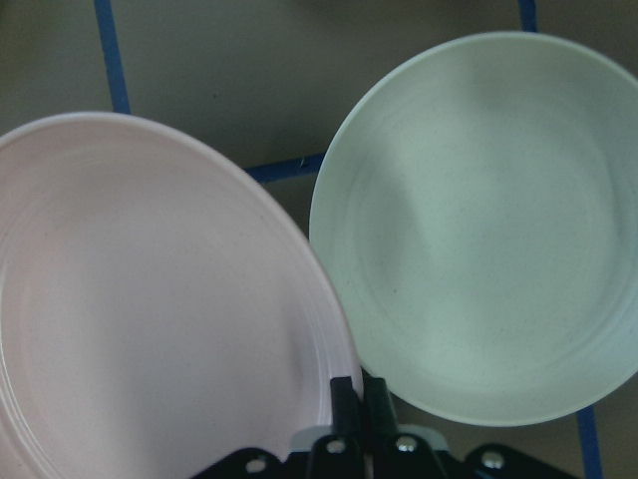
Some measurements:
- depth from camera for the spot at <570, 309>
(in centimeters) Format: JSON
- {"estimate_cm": 26.2}
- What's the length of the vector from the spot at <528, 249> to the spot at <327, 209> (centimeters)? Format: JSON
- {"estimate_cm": 11.7}
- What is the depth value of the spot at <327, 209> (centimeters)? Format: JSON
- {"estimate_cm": 24.9}
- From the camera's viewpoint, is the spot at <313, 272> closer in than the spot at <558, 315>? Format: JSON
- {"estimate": true}
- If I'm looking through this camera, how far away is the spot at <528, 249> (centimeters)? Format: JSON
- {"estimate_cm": 26.3}
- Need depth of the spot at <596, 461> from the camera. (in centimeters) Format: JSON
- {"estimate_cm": 27.2}
